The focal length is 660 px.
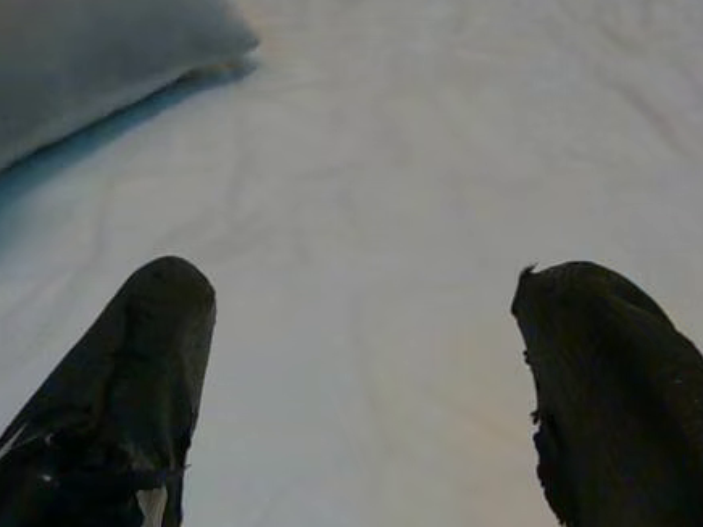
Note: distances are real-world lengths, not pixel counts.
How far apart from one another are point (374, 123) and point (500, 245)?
0.484 ft

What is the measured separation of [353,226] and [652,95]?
0.303 metres

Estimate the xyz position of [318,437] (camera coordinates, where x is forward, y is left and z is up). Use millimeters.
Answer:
(284, 15, -75)

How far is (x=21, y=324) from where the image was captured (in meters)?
0.313

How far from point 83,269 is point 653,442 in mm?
324

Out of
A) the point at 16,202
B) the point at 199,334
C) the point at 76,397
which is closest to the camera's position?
the point at 76,397

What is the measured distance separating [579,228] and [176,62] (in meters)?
0.296

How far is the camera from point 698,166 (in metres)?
0.456

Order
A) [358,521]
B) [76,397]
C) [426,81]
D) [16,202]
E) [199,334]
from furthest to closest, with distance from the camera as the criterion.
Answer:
[426,81] → [16,202] → [358,521] → [199,334] → [76,397]

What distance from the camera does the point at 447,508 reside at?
0.265 meters

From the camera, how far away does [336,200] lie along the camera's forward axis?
40.1 cm

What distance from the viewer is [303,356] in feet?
1.025

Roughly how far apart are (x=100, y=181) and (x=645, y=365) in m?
0.380

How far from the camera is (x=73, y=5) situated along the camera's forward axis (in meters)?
0.374

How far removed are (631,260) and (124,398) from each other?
0.362m

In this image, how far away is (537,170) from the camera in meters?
0.441

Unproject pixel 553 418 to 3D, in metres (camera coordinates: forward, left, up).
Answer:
(0.090, -0.027, -0.021)

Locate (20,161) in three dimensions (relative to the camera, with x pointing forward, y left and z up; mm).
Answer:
(404, 212, 65)

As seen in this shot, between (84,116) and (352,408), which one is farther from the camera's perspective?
(84,116)

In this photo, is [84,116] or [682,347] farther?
[84,116]

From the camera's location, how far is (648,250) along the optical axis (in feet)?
1.272

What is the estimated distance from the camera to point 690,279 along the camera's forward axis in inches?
14.62

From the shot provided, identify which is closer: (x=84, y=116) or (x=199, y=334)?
(x=199, y=334)
